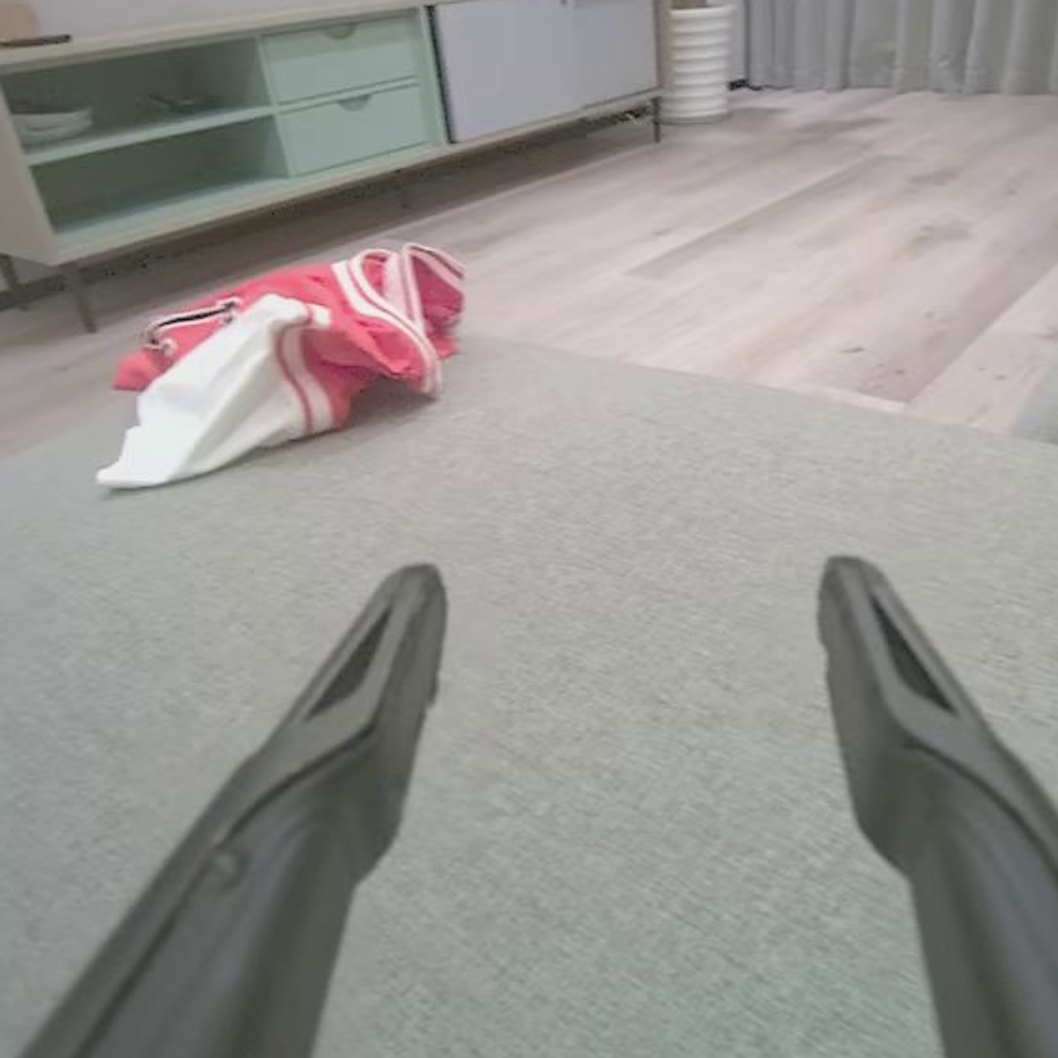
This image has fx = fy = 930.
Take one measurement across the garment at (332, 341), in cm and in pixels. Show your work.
Real size ≈ 19.2 cm
Endpoints: (136, 408), (463, 297)
Size in the image = sqrt((463 - 136)^2 + (408 - 297)^2) = 345 px
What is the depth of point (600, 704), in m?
0.262
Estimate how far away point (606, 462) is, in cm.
39.1
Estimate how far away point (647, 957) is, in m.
0.197
